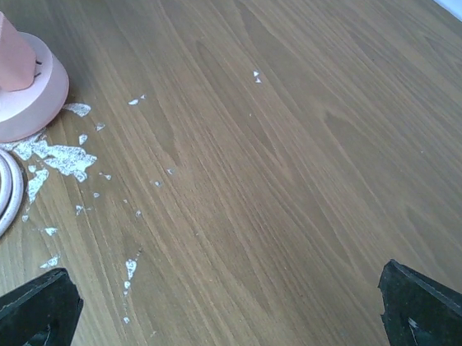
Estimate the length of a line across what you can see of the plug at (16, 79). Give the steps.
Real size ≈ 8.8 cm
Opposite edges: (16, 29), (16, 140)
Size in the image = 140 - 29 = 111 px
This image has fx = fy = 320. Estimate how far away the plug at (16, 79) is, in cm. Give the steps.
Distance = focal length × real size / size in the image = 320 × 8.8 / 111 = 25.4 cm
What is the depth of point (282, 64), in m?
0.334
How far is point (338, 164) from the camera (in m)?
0.280
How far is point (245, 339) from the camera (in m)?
0.215
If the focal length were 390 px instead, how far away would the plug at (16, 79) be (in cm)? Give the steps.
Distance = focal length × real size / size in the image = 390 × 8.8 / 111 = 30.9 cm
